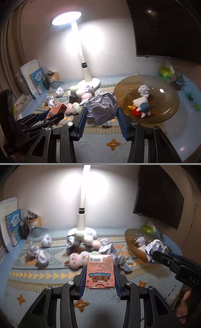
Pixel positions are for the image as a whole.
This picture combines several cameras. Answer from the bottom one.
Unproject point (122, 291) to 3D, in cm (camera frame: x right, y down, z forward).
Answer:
(2.3, 4.3, 6.8)

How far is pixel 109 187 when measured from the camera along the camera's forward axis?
0.360 meters

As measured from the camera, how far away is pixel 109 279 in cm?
9.8

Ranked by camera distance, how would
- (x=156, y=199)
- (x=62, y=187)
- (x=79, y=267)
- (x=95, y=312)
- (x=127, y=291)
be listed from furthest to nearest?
1. (x=156, y=199)
2. (x=62, y=187)
3. (x=79, y=267)
4. (x=95, y=312)
5. (x=127, y=291)

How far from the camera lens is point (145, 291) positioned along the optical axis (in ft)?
0.202

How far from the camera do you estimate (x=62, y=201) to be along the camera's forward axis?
0.352 meters

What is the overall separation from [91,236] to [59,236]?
0.659ft

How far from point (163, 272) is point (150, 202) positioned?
1.437 feet

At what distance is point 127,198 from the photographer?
1.406 ft

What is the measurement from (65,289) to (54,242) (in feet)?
1.106

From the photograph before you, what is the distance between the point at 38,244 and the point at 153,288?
44.2 centimetres

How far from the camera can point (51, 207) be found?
34.7cm

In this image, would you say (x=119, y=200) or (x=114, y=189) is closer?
(x=114, y=189)

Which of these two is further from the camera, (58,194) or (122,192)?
(122,192)

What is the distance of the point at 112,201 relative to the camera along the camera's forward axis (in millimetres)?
426

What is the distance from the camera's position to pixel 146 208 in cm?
39.3

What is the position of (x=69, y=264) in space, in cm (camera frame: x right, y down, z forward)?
(-9.7, 5.1, 23.0)
